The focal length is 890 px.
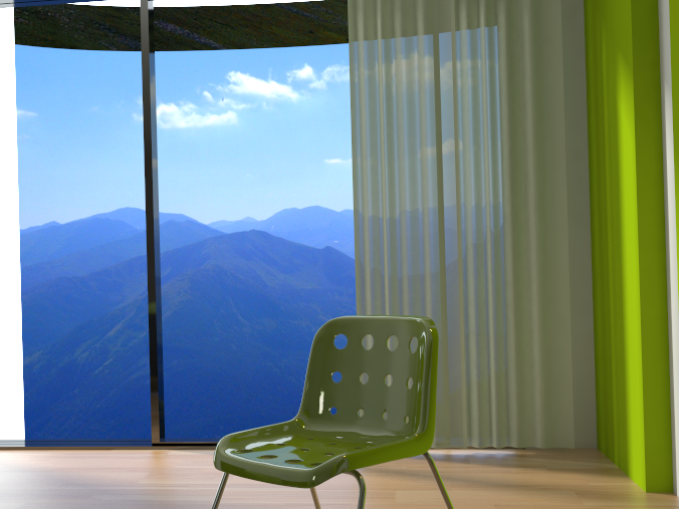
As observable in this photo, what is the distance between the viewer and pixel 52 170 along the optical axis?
10.4 m

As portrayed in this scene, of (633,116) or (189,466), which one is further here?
(189,466)

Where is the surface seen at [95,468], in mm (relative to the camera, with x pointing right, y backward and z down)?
(-1149, -4128, 1010)

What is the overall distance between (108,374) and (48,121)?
3093mm

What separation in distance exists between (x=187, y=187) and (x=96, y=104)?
1.46 metres

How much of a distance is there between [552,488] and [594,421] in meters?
0.90

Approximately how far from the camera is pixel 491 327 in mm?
4343

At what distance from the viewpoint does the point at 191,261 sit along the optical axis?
1076 centimetres

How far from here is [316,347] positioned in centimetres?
267

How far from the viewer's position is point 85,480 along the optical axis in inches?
153

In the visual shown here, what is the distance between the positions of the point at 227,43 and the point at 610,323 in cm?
781

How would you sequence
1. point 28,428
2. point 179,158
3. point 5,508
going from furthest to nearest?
point 179,158
point 28,428
point 5,508

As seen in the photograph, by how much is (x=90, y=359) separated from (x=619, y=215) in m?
7.95

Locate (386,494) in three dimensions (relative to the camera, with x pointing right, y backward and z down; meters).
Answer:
(0.19, -3.55, 0.96)

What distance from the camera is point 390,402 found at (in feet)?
8.22

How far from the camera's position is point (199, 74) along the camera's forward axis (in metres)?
10.8

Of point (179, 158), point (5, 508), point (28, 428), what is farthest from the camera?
point (179, 158)

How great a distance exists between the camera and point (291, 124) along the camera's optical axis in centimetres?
1083

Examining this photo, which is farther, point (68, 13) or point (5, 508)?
point (68, 13)

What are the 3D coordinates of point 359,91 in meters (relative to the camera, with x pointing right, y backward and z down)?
(0.09, -4.45, -0.81)

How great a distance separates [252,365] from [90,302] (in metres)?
2.09

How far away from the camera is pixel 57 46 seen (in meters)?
10.5

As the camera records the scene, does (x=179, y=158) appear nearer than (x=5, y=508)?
No
